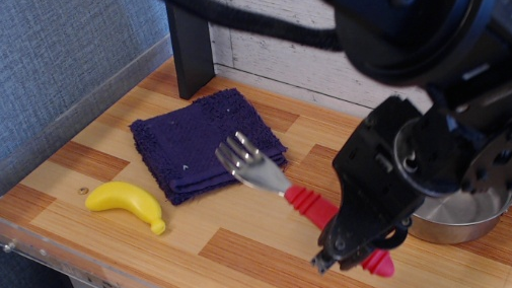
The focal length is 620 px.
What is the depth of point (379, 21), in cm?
15.3
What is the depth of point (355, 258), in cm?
33.8
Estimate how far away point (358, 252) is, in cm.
33.2
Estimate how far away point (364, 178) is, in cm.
31.4
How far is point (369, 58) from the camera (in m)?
0.172
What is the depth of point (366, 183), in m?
0.314
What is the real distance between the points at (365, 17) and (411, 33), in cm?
1.8
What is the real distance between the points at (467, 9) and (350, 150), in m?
0.152
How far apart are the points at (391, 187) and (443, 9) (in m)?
0.149
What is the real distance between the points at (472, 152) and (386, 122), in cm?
5.0
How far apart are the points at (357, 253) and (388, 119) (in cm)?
7.9
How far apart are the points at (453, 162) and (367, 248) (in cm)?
8.2
